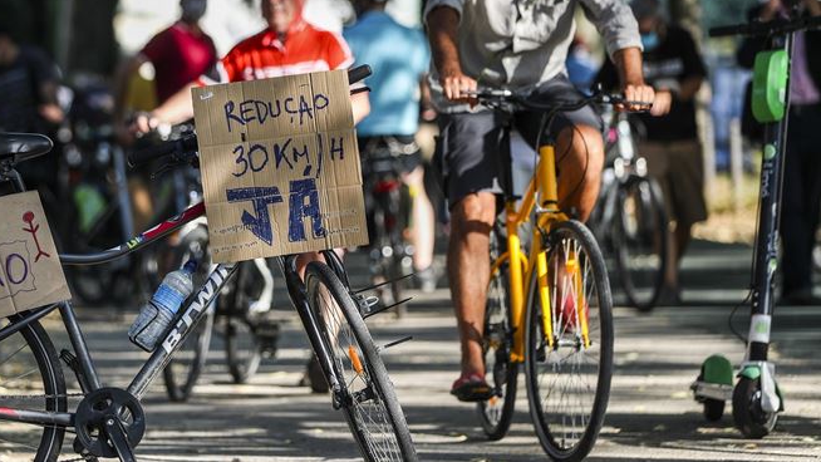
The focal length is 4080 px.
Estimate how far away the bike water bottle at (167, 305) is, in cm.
1198.4
